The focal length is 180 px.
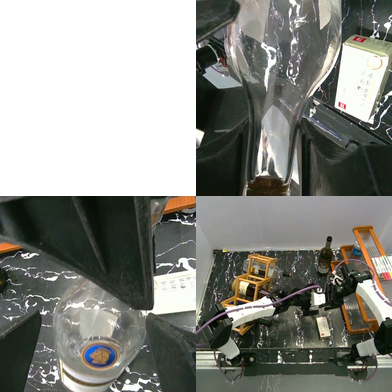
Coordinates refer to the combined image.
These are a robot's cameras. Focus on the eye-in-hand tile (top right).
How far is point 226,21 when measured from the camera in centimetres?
8.9

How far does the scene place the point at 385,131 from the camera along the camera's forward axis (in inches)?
11.78

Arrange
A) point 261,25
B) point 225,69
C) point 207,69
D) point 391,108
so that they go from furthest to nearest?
1. point 207,69
2. point 225,69
3. point 391,108
4. point 261,25

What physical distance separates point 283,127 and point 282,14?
2.78 inches

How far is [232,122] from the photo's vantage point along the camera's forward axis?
16.8 centimetres

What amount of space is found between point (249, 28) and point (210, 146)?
0.229ft

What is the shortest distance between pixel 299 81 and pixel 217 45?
0.503 meters

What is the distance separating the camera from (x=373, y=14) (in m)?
0.210

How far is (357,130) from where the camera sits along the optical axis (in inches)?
13.48

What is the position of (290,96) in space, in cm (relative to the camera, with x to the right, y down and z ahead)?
(-0.2, -0.1, 11.7)

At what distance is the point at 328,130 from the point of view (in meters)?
0.402

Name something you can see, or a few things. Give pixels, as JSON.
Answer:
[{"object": "clear wine bottle", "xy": [283, 61]}]

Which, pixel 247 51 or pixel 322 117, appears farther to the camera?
pixel 322 117

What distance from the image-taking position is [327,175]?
0.173 ft

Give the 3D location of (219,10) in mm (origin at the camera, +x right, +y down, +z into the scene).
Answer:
(-37, -43, 85)

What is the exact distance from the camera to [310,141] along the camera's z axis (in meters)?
0.091

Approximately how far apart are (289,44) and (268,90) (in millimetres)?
32

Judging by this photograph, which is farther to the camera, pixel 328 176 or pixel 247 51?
pixel 247 51
